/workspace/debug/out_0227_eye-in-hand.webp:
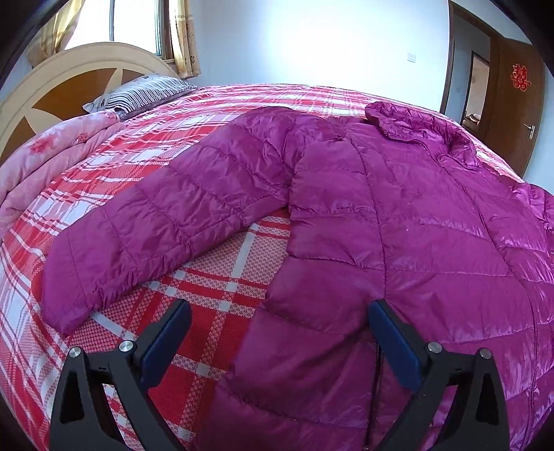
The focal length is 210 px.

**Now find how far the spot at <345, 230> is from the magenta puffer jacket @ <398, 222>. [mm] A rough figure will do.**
44

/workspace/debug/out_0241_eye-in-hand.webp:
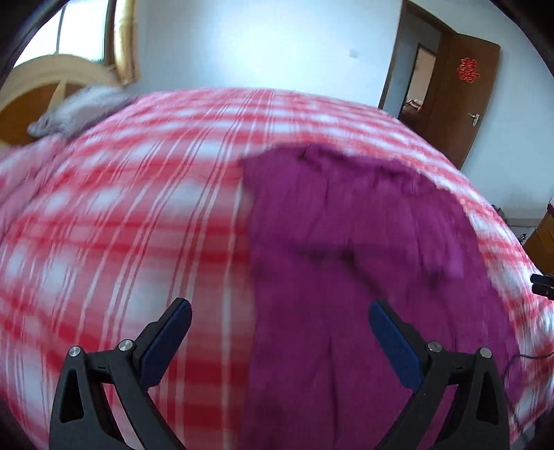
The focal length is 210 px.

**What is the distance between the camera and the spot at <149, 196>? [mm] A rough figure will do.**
287

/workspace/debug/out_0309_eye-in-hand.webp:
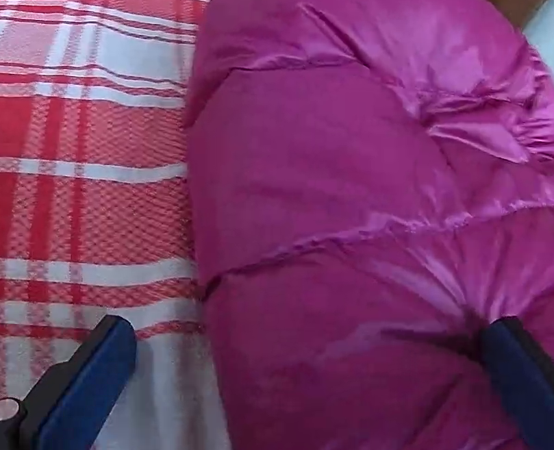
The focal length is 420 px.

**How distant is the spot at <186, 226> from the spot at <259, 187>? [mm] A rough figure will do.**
44

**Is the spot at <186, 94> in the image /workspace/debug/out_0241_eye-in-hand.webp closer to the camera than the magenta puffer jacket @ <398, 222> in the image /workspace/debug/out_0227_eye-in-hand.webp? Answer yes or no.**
no

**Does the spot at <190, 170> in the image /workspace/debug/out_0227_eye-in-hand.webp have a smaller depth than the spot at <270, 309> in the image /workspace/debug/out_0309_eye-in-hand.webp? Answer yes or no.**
no

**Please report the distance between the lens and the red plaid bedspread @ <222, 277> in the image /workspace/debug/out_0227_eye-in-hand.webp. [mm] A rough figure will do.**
138

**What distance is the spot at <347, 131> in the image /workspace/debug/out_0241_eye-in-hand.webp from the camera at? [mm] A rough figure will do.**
594

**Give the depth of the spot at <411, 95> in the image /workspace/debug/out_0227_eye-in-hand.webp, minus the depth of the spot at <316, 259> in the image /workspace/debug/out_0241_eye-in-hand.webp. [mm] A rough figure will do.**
1298

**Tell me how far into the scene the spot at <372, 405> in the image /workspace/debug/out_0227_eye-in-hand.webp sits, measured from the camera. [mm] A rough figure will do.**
68

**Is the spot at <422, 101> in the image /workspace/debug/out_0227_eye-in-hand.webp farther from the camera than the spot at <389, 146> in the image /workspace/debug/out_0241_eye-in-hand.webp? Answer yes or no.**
yes

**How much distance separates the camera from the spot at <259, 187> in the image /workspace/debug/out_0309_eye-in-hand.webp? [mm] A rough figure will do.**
113

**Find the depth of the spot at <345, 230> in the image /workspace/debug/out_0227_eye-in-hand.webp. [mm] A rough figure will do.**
139

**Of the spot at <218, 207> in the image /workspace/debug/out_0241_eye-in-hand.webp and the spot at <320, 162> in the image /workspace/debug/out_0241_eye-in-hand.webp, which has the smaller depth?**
spot at <218, 207> in the image /workspace/debug/out_0241_eye-in-hand.webp

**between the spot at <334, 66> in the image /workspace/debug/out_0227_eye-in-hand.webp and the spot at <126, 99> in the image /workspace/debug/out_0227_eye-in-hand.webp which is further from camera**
spot at <334, 66> in the image /workspace/debug/out_0227_eye-in-hand.webp

